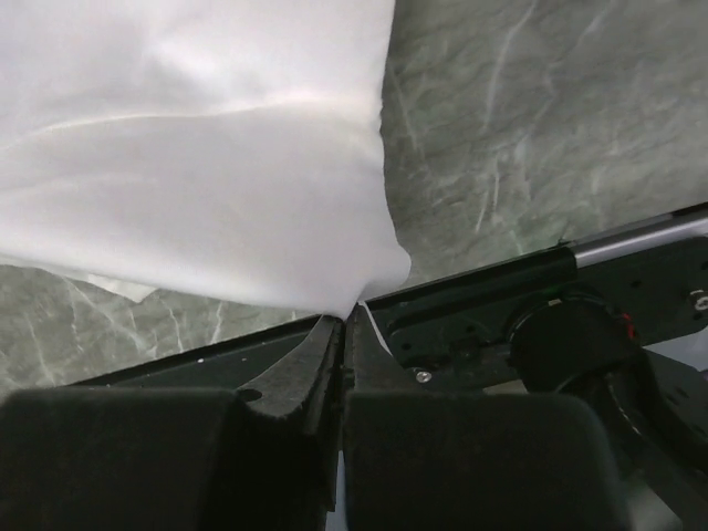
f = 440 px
Is the point at (374, 439) nearer than 50mm to the camera or not? Answer: yes
How far off is the point at (92, 373) from the point at (431, 236) in millimetres? Leave out the unit. Answer: 231
Looking at this photo, what's the depth of the point at (92, 373) in millimetres? Leave out the unit. Answer: 276
Roughly how far is the point at (325, 356) from the point at (220, 123) in the actual scene in millimetres? Leave out the unit. Answer: 134
Measure the straight-line distance from the point at (302, 451) to the point at (374, 439). I need it in millimetres. Leave out the unit. Answer: 26
How far away from the viewer does the point at (302, 451) sit in millimetres? Leave out the unit. Answer: 54
